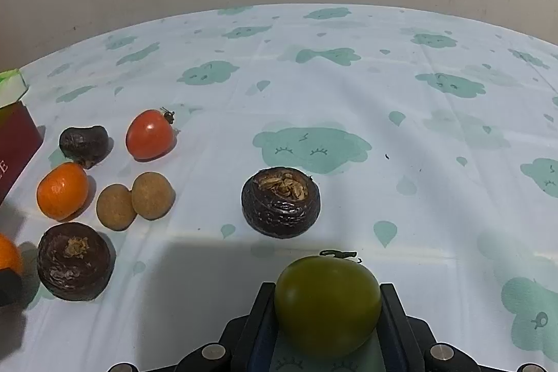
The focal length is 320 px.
- Jaw opening for the green tomato at pixel x=328, y=298?
- 35 millimeters
- What's the depth of the red tomato at pixel x=149, y=137 in this frame?
- 174 millimeters
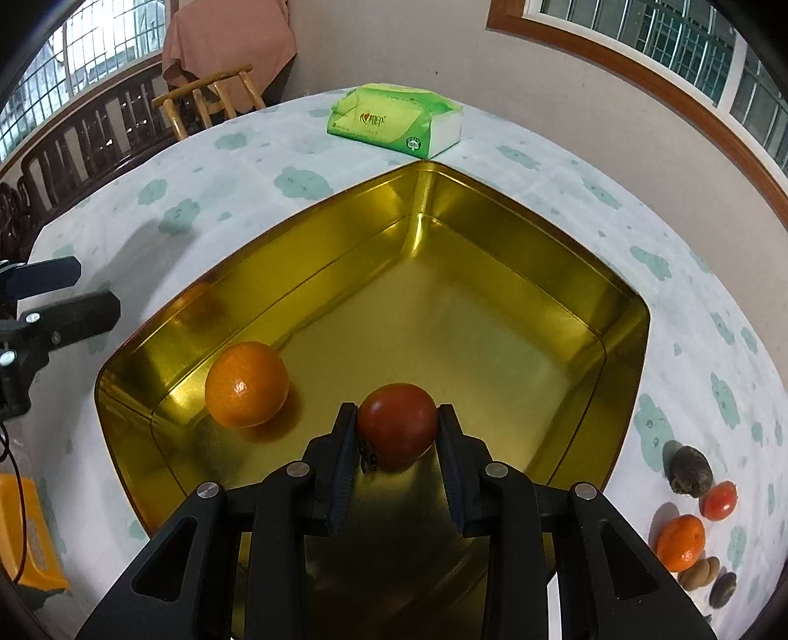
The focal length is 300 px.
- Jaw opening for the red tomato at pixel x=398, y=416?
- 29 millimeters
- What's the depth of the red tomato at pixel x=398, y=416 in this frame?
- 106 millimeters
